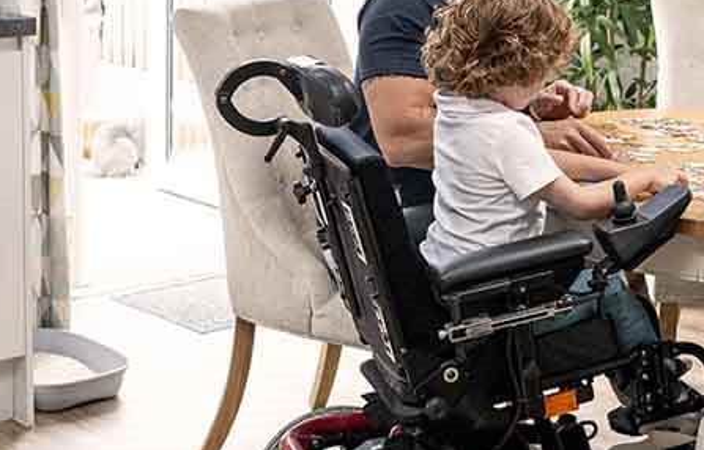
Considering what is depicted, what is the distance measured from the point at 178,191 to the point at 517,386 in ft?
11.1

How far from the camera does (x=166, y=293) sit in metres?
5.14

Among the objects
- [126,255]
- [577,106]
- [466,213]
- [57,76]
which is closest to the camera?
[466,213]

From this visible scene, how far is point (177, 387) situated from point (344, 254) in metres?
1.52

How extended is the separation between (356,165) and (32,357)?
1616 millimetres

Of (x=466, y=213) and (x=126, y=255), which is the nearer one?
(x=466, y=213)

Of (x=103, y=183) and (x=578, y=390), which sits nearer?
(x=578, y=390)

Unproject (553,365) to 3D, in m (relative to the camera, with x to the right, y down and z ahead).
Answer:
(0.31, 0.22, 2.89)

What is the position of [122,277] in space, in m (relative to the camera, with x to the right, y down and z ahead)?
(-0.64, 0.15, 5.28)

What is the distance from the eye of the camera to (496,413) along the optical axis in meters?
2.87

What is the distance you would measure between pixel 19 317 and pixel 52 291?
0.52m

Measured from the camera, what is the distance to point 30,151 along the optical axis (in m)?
4.14

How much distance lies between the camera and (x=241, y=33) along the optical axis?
365 centimetres

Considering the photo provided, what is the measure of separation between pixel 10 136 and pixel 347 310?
3.17ft

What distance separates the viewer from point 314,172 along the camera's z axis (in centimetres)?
284

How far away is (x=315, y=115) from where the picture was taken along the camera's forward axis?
2.85 metres

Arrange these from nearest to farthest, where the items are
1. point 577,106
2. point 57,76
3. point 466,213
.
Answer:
point 466,213 → point 577,106 → point 57,76

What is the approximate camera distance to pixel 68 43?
4891mm

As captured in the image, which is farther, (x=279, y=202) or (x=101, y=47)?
(x=101, y=47)

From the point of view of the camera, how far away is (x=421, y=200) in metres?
3.28

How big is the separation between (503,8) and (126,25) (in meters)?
3.48

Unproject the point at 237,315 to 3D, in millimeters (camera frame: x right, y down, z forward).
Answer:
(-223, 177, 3667)

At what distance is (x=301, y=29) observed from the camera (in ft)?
12.3
